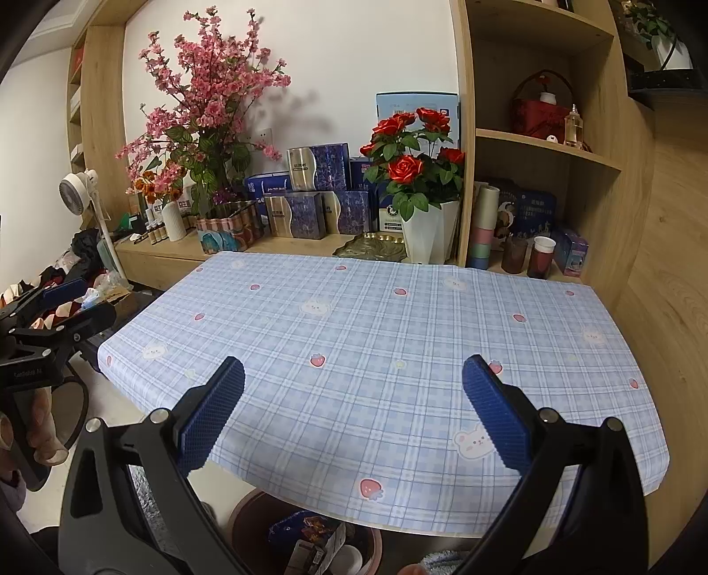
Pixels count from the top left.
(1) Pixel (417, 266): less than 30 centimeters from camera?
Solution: No
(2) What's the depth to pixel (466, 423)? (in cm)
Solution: It's roughly 31.2 centimeters from the lens.
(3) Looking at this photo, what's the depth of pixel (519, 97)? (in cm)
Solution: It's about 59.8 centimeters away.
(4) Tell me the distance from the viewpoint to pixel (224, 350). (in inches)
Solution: About 18.1 inches from the camera.
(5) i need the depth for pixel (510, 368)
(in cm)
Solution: Maybe 38.2 centimeters.
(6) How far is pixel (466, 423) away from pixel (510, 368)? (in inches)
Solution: ~5.4 inches
